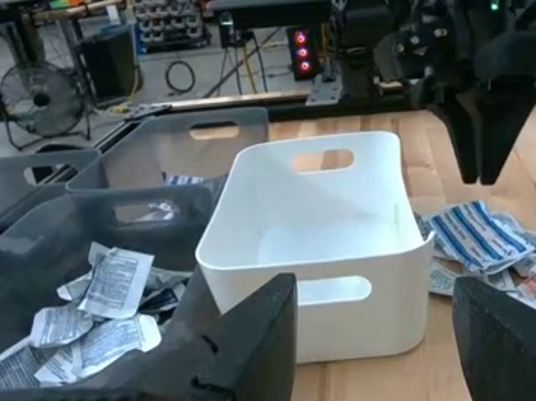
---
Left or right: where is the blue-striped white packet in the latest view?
Right.
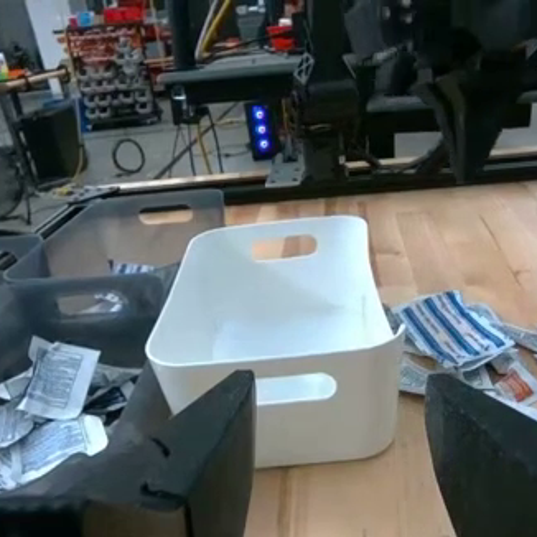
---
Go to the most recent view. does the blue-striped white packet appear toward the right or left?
Right.
